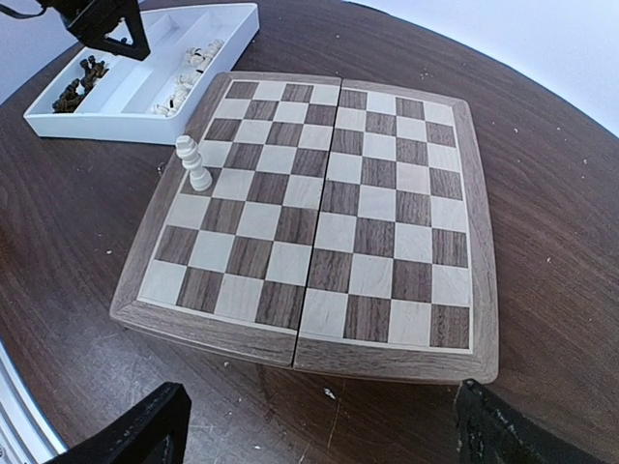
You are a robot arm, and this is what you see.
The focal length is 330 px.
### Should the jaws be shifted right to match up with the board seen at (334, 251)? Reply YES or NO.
YES

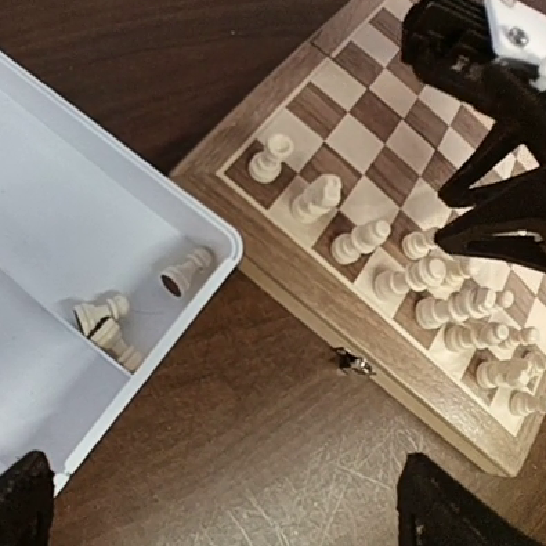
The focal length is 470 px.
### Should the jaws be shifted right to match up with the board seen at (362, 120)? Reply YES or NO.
YES

